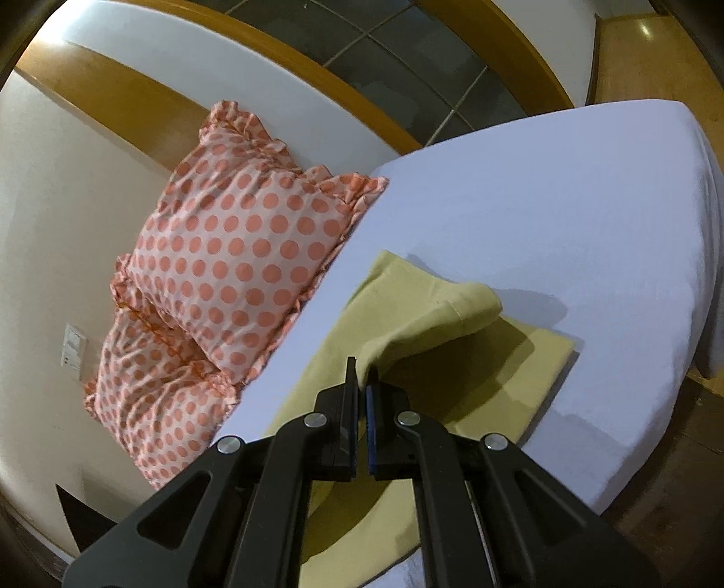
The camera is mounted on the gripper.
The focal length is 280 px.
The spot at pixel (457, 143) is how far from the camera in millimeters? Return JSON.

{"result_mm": 287}

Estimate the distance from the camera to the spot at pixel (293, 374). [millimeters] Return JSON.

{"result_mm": 295}

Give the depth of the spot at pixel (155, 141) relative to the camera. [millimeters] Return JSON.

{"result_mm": 431}

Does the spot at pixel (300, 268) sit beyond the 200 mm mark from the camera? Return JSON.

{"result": true}

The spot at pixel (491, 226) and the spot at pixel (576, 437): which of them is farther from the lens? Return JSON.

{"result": "spot at pixel (491, 226)"}

